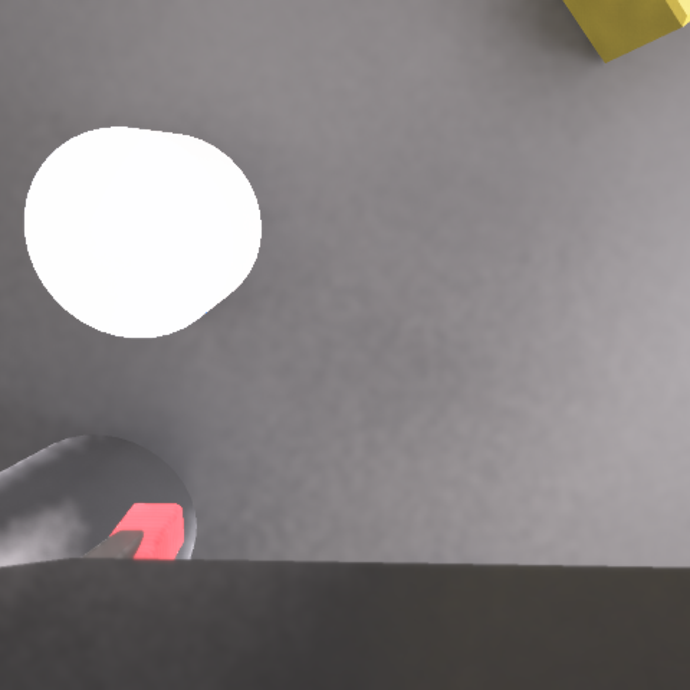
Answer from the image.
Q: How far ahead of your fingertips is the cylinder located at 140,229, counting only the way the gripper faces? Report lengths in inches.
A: Roughly 2.0 inches.
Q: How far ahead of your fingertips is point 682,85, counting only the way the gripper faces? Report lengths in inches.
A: Roughly 3.2 inches.
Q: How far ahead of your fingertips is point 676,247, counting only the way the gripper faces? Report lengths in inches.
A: Roughly 3.3 inches.
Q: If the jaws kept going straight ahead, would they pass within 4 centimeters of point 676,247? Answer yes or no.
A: No
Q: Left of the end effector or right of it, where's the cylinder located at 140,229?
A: It's left for the cylinder located at 140,229.
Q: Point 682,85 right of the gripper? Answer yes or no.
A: Yes
